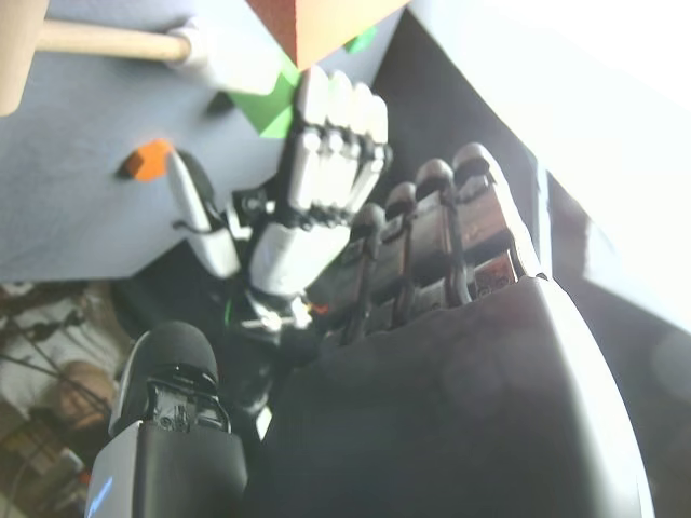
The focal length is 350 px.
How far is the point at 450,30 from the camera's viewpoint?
585 mm

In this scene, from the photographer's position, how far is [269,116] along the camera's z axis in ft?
1.22

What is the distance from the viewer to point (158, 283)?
82.2 cm

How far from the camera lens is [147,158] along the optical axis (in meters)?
0.37
